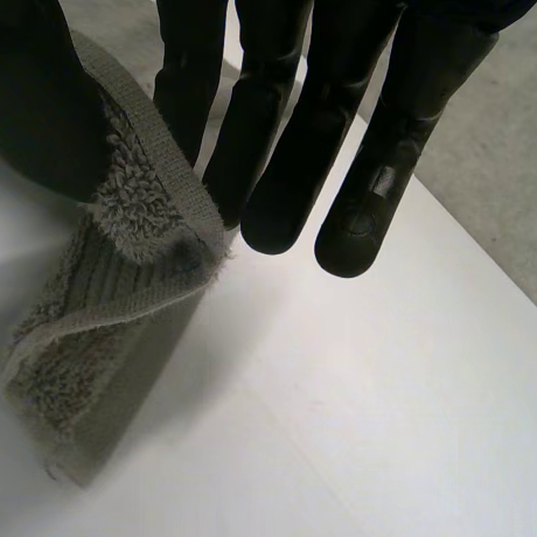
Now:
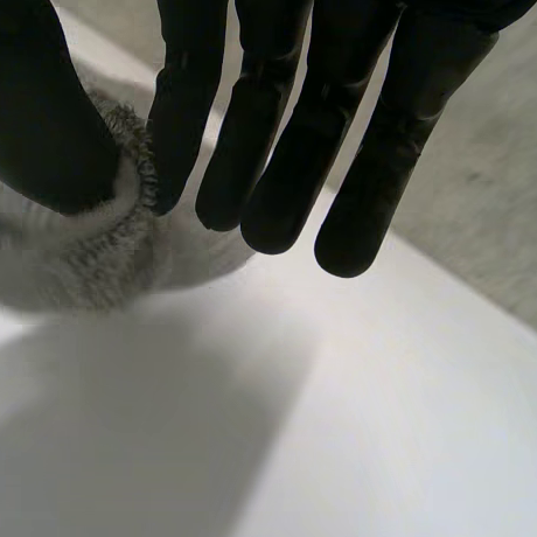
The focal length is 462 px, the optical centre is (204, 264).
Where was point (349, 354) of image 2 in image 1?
[415, 349]
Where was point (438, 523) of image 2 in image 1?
[458, 497]
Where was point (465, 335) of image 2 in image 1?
[516, 348]
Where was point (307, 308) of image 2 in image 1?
[387, 303]
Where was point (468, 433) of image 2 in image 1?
[499, 433]
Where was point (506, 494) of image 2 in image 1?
[518, 487]
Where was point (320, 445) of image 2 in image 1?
[381, 419]
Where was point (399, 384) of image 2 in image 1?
[451, 382]
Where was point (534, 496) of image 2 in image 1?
out of view
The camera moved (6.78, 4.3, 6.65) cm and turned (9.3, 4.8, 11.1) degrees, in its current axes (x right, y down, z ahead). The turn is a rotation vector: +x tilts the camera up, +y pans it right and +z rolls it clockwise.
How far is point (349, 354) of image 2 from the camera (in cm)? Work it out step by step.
In image 1: (415, 349)
Lens distortion: small
With the camera's turn undone = (415, 349) rotated by (-9.3, -4.8, -11.1) degrees = (396, 385)
Shift in x = 396 - 349 = 47 px
Pixels from centre = 396 - 204 = 192 px
Depth = (focal length * move right - pixels from centre * move ahead) / shift = (462 * 6.78 - 192 * 6.65) / 47 = (3132.36 - 1276.8) / 47 = 1855.56 / 47 = 39.5 cm
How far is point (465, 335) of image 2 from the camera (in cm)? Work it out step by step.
In image 1: (516, 348)
Lens distortion: small
With the camera's turn undone = (516, 348) rotated by (-9.3, -4.8, -11.1) degrees = (488, 363)
Shift in y = 363 - 335 = 28 px
Pixels from centre = 363 - 264 = 99 px
Depth = (focal length * move down - pixels from centre * move ahead) / shift = (462 * 4.3 - 99 * 6.65) / 28 = (1986.6 - 658.35) / 28 = 1328.25 / 28 = 47.4 cm
